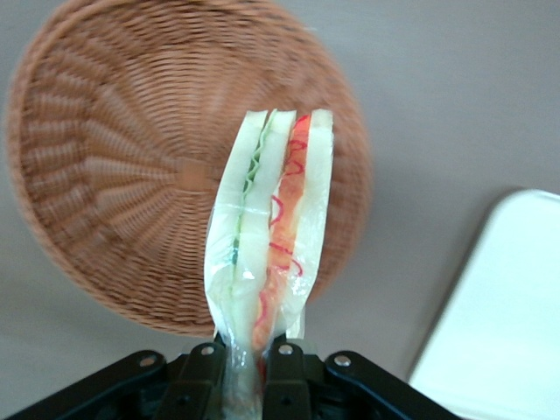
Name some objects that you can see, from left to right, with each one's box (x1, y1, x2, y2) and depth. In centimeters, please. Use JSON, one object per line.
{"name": "brown wicker basket", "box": [7, 0, 371, 335], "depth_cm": 29.7}
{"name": "white tray", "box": [410, 190, 560, 420], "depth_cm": 36.6}

